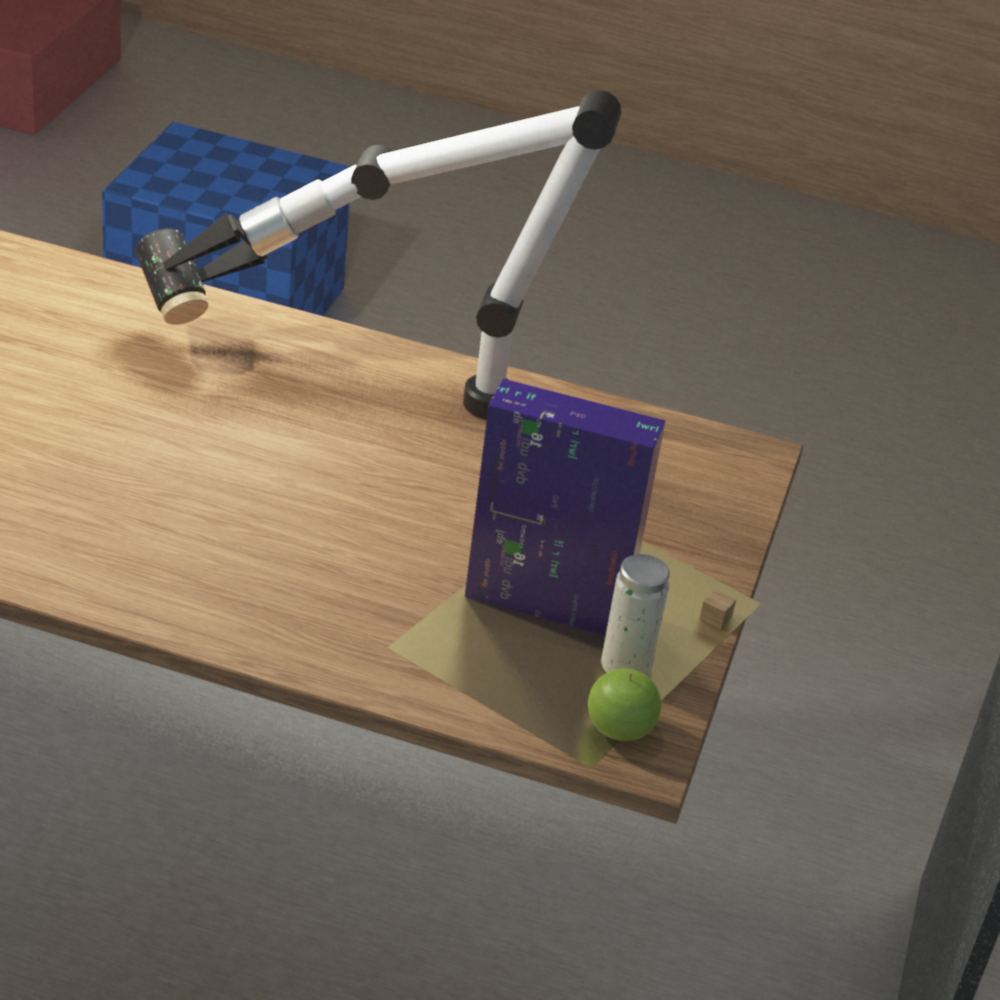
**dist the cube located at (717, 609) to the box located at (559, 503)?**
The 3D distance between the cube located at (717, 609) and the box located at (559, 503) comes to 0.26m.

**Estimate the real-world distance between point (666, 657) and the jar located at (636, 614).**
The estimated distance from the jar located at (636, 614) to point (666, 657) is 0.13m.

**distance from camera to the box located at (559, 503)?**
In camera coordinates, the box located at (559, 503) has a depth of 2.29m.

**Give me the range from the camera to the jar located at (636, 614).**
The estimated depth of the jar located at (636, 614) from the camera is 2.25m.

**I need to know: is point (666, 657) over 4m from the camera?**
no

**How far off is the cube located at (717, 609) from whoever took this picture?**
The cube located at (717, 609) sits 2.40m from the camera.

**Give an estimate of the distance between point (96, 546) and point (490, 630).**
The distance from point (96, 546) to point (490, 630) is 0.49m.

